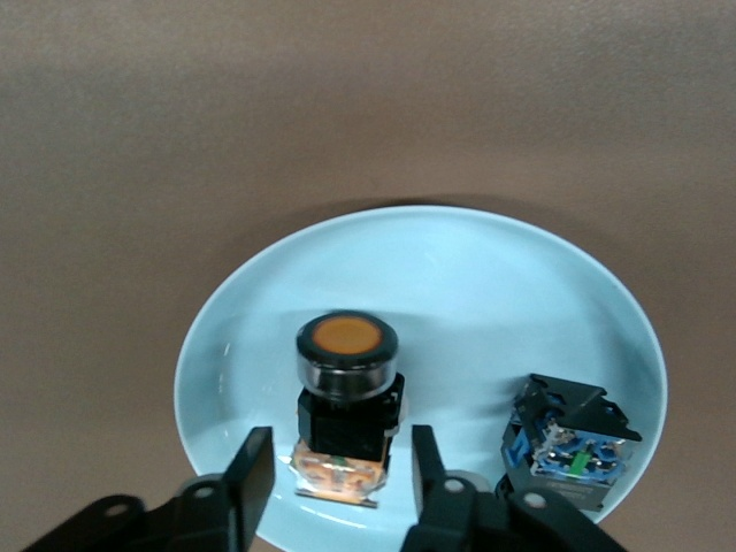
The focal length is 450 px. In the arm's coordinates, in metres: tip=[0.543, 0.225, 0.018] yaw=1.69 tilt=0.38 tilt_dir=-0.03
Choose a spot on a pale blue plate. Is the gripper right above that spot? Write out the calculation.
Pale blue plate: pixel (461, 277)
Where the gripper would land: (343, 449)
Error right in the picture ≈ 0.042 m
Error up in the picture ≈ 0.058 m
Picture right, in the arm's axes = (cos(yaw), sin(yaw)) = (cos(1.69), sin(1.69)) = (-0.119, 0.993)
Picture up, in the arm's axes = (-sin(yaw), cos(yaw)) = (-0.993, -0.119)
Move = error right × picture right + error up × picture up = 0.042 × (-0.119, 0.993) + 0.058 × (-0.993, -0.119) = (-0.063, 0.035) m
Target = tip + move = (0.543, 0.225) + (-0.063, 0.035) = (0.480, 0.260) m
Distance to move = √((-0.063)² + 0.035²) = 0.072 m
Lined up (within 0.02 m)? 0.072 ≥ 0.02, so no
